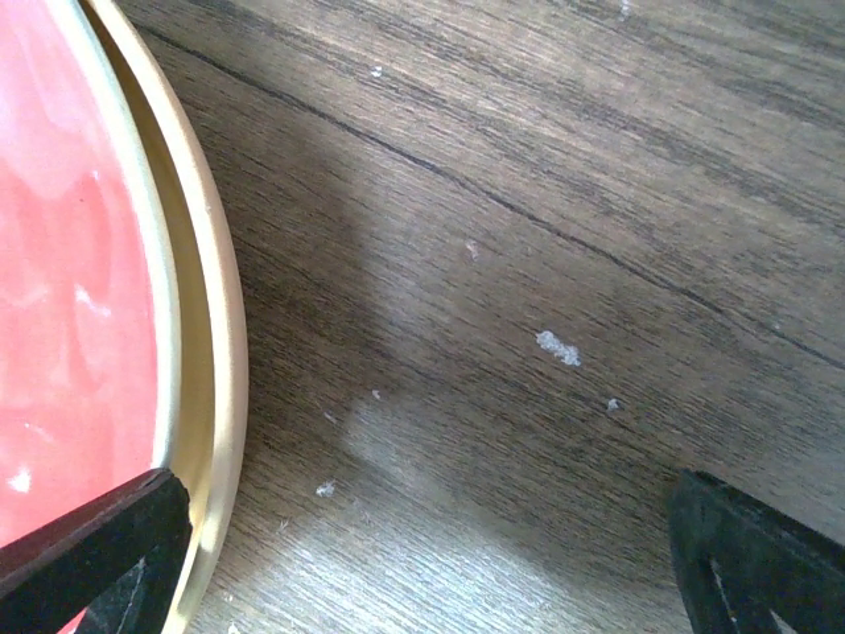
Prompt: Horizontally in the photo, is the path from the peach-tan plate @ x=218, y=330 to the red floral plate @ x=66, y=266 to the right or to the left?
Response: left

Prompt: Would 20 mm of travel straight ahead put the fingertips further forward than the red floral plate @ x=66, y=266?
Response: No.

